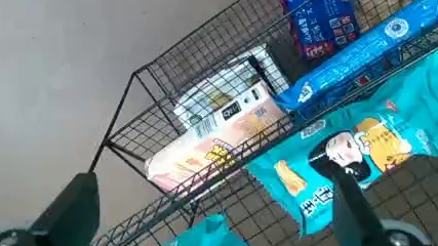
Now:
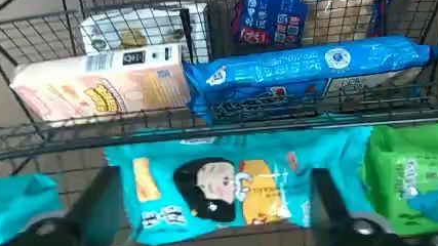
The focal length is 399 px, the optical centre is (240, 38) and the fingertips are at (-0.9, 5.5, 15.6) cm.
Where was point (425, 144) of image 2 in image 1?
out of view
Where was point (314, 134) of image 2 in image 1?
[398, 80]
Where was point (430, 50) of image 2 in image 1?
out of view
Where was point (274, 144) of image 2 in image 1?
[371, 103]
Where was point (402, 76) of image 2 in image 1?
out of view
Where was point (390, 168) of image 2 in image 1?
out of view
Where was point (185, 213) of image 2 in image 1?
[331, 188]
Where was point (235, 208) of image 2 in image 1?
[367, 162]
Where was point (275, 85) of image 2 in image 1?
[356, 76]
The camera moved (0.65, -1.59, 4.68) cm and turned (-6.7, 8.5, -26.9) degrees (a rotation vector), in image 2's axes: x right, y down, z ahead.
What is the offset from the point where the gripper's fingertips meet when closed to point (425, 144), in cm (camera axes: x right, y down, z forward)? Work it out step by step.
In image 1: out of view, so can't triangulate
Depth by eye ≈ 17.5 cm
Right of the camera = (x − centre x) × depth / focal length = (425 − 240) × 17.5 / 399 = 8.1 cm
Down from the camera = (y − centre y) × depth / focal length = (144 − 38) × 17.5 / 399 = 4.6 cm
Offset = (right, down, depth) − fingertips = (8.1, 4.6, 17.5) − (-0.9, 5.5, 15.6) = (9.0, -0.9, 1.9) cm
Between the fingers? no
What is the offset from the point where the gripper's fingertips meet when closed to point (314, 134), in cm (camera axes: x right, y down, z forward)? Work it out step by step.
In image 1: (398, 80)
Lens distortion: small
Without the rotation = (398, 80) rotated by (6.7, -8.5, 26.9) degrees = (310, 84)
Disparity in y = 84 − 134 = -50 px
Pixels from centre = 84 − 38 = 46 px
Depth = (focal length × move down − pixels from centre × move ahead) / disparity = (399 × (-1.59) − 46 × 4.68) / (-50) = (-634.41 − 215.28) / (-50) = -849.69 / (-50) = 17.0 cm
Right of the camera = (x − centre x) × depth / focal length = (314 − 240) × 17.0 / 399 = 3.2 cm
Down from the camera = (y − centre y) × depth / focal length = (134 − 38) × 17.0 / 399 = 4.1 cm
Offset = (right, down, depth) − fingertips = (3.2, 4.1, 17.0) − (-0.9, 5.5, 15.6) = (4.1, -1.4, 1.4) cm
Between the fingers? no
